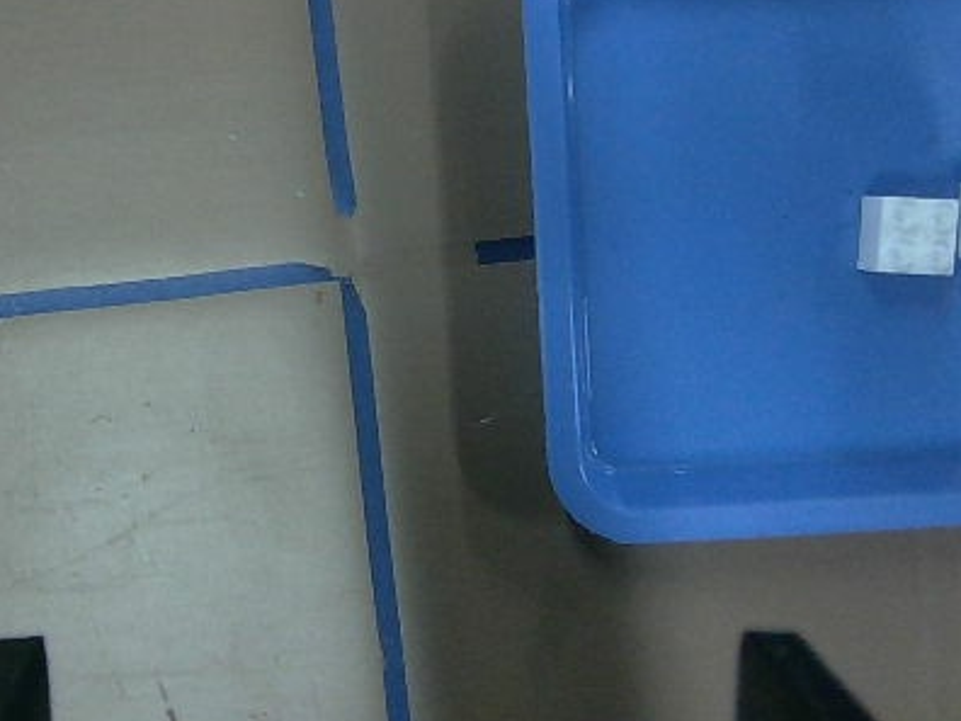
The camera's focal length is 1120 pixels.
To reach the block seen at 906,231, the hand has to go right.
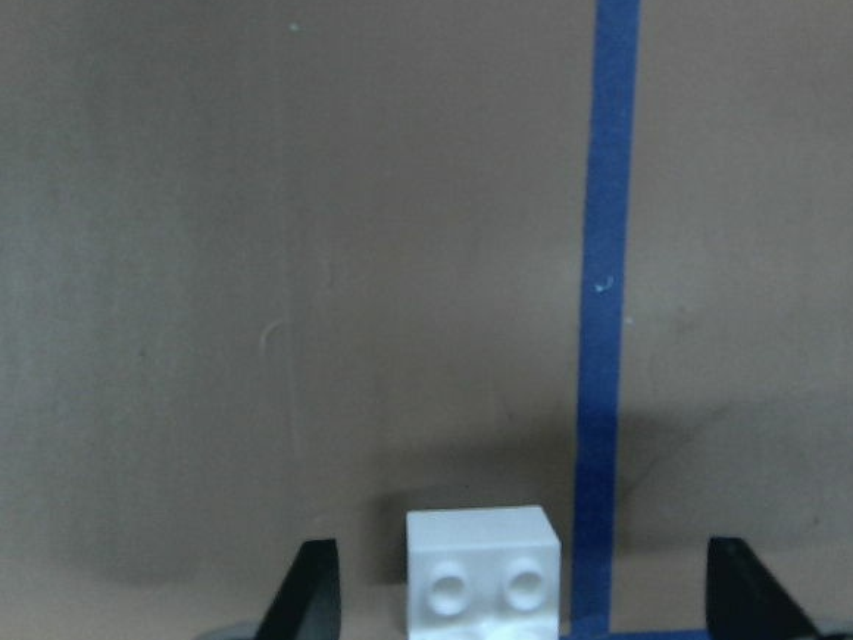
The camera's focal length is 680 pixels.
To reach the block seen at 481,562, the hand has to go left.
